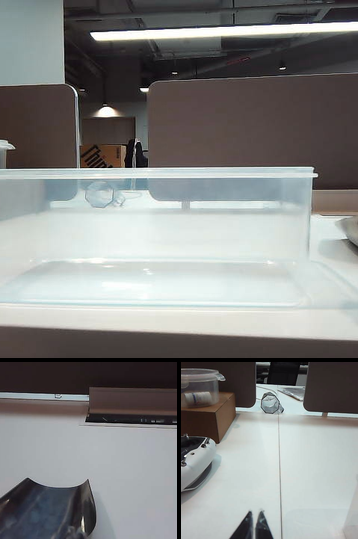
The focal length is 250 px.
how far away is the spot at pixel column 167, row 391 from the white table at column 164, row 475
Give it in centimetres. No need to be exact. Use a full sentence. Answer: The direct distance between the white table at column 164, row 475 and the spot at pixel column 167, row 391 works out to 26 cm.
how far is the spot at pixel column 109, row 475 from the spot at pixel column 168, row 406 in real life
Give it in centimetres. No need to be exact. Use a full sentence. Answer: As the crow flies, the spot at pixel column 168, row 406 to the spot at pixel column 109, row 475 is 29 cm.
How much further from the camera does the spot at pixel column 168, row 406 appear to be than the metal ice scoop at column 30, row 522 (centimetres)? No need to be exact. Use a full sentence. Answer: Relative to the camera, the spot at pixel column 168, row 406 is deeper than the metal ice scoop at column 30, row 522 by 29 cm.
